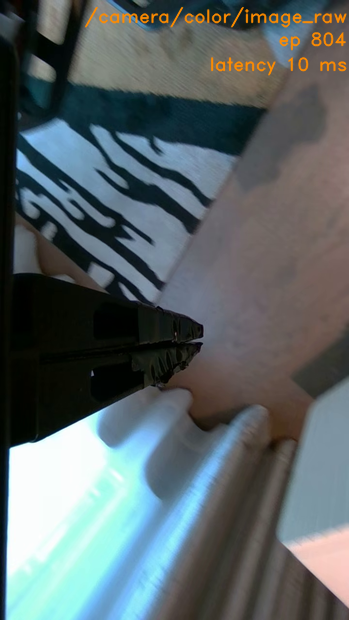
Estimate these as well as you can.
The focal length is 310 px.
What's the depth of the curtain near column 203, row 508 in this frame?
61.3 centimetres

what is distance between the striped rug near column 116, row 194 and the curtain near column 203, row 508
74.2 centimetres

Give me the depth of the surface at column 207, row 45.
57.6 centimetres

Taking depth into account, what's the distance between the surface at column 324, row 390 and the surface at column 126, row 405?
49.8 centimetres

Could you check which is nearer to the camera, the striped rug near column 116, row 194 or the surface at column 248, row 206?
the surface at column 248, row 206

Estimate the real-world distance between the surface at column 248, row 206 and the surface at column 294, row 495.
52.9 centimetres

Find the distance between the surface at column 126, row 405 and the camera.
84.1 centimetres

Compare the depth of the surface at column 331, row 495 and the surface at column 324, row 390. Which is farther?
the surface at column 324, row 390

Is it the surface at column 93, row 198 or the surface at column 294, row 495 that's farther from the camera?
the surface at column 93, row 198

